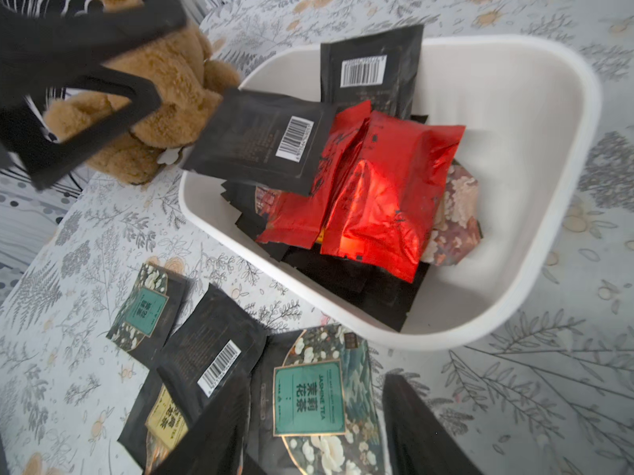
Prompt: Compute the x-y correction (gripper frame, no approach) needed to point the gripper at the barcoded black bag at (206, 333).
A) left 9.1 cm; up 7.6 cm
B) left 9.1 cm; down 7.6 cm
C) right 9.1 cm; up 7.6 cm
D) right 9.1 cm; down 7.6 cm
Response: B) left 9.1 cm; down 7.6 cm

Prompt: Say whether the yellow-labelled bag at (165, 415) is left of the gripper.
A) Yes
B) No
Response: A) Yes

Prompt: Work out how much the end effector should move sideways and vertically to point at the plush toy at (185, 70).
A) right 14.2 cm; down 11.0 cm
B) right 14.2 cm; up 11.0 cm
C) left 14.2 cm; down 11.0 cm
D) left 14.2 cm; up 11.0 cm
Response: D) left 14.2 cm; up 11.0 cm

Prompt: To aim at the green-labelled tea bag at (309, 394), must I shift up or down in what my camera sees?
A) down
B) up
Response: A) down

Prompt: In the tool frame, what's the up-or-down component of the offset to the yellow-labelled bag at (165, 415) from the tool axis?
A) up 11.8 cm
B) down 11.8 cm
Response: B) down 11.8 cm

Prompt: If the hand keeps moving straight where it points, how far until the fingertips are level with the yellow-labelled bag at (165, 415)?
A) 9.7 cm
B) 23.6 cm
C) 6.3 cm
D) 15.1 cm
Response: C) 6.3 cm

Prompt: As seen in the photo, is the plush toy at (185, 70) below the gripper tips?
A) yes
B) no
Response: B) no

